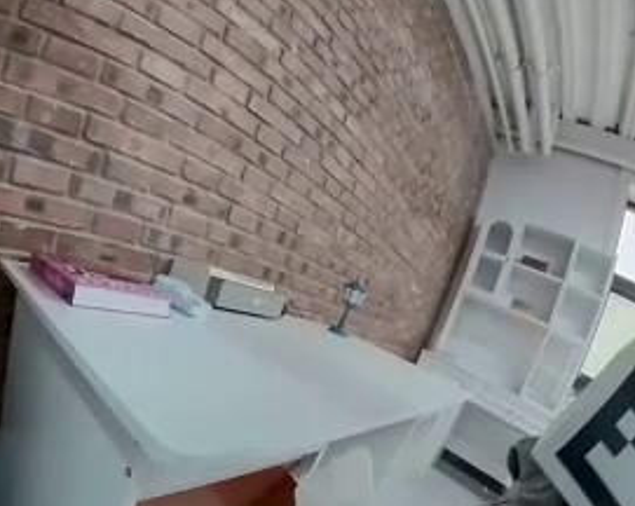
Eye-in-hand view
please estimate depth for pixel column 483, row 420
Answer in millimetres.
2824 millimetres.
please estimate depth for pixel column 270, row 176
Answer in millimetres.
1066 millimetres.
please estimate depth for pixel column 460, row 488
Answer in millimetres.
2369 millimetres.
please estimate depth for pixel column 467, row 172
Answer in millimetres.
2825 millimetres.
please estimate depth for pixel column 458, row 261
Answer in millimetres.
3263 millimetres.
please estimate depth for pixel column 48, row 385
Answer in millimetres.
311 millimetres.
